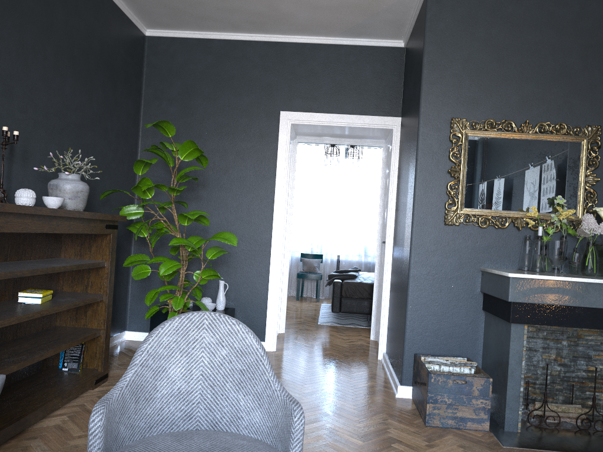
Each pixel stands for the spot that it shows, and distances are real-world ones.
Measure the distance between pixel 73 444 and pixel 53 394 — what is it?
0.58 m

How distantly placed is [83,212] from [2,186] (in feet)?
1.43

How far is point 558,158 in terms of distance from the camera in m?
3.70

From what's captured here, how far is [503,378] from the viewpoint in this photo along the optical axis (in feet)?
10.7

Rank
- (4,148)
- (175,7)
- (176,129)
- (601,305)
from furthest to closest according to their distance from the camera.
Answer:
(176,129), (175,7), (601,305), (4,148)

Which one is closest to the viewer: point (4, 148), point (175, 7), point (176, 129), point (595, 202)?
point (4, 148)

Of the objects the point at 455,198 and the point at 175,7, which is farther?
the point at 175,7

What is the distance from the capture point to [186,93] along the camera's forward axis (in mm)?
5036

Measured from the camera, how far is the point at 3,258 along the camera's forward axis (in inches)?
119

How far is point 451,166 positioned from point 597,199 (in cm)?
106

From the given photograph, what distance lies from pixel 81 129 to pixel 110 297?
130cm

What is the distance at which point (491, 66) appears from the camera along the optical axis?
375 cm

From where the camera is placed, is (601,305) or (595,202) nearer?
(601,305)

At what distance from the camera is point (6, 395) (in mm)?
2987

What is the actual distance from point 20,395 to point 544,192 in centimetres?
362

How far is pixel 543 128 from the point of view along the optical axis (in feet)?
12.1

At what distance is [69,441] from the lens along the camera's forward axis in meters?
2.63

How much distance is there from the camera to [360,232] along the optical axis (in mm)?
9424

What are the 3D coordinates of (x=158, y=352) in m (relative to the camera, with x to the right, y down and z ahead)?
(-0.49, 0.40, 1.79)

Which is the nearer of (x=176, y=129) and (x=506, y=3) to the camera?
(x=506, y=3)

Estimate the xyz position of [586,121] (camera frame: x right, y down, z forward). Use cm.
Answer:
(203, -80, 371)

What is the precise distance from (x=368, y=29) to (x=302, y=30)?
608 mm

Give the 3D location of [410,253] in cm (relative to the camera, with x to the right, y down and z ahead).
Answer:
(79, 14, 378)
